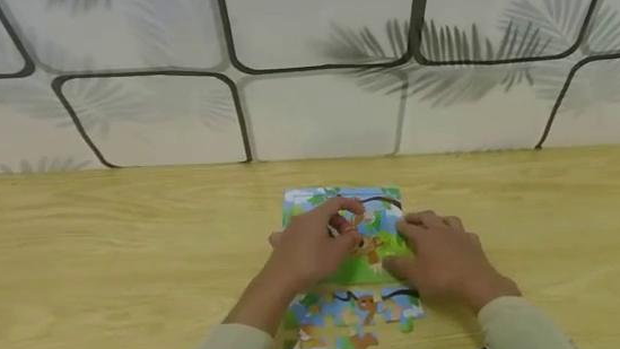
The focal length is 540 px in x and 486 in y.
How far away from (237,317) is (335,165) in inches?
12.01

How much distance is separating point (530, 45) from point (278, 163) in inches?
14.21

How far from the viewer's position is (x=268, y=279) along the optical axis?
498 mm

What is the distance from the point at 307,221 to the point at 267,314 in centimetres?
11.6

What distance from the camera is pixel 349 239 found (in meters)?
0.57

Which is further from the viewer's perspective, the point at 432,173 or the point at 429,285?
the point at 432,173

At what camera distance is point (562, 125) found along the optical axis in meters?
0.70

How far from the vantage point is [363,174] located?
2.353 ft

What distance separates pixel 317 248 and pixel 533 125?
0.35 m

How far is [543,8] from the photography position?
53.2 cm

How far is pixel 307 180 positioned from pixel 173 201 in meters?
0.17

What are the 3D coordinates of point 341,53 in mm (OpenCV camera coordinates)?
(34, -144, 570)

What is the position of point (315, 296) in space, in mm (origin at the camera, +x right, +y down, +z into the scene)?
(7, 146, 605)

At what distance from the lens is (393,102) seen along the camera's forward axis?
2.085 feet

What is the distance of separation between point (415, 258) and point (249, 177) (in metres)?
0.26

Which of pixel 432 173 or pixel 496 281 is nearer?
pixel 496 281

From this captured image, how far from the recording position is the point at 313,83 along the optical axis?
608mm

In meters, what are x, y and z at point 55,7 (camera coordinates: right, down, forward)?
(-0.232, -0.171, 0.513)

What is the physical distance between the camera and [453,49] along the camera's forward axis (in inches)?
22.33

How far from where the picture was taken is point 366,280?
613 mm
